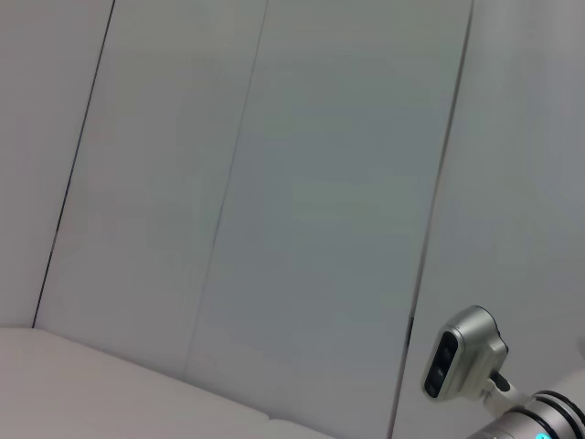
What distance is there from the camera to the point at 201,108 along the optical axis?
1088 millimetres

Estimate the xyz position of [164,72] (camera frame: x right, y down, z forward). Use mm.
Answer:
(-247, -307, 1141)

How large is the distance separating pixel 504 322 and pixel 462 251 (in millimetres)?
113

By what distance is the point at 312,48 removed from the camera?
39.30 inches

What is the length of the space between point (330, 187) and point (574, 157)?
36.2 centimetres

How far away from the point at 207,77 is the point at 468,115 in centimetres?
50.8

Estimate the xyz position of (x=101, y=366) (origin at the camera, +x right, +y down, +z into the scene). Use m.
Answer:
(-0.322, 0.248, 0.975)

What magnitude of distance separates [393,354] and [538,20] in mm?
543

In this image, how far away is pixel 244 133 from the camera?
103.3 cm

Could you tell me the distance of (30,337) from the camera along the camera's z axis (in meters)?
1.07

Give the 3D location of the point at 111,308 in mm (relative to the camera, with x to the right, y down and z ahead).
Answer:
(-344, 169, 1107)

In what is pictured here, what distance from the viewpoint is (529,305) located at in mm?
775

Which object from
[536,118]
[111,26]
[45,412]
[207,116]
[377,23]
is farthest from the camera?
[111,26]

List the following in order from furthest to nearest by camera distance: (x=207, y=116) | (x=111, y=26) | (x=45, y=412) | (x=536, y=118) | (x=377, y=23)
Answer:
1. (x=111, y=26)
2. (x=207, y=116)
3. (x=377, y=23)
4. (x=536, y=118)
5. (x=45, y=412)

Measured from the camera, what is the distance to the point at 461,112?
86.0 centimetres

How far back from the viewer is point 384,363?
851 millimetres

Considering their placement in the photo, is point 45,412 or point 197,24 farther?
point 197,24

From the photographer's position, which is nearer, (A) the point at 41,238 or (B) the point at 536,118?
(B) the point at 536,118

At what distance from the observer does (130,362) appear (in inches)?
41.43

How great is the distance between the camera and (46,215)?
3.832 ft

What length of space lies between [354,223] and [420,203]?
4.33 inches

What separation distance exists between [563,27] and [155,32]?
767mm
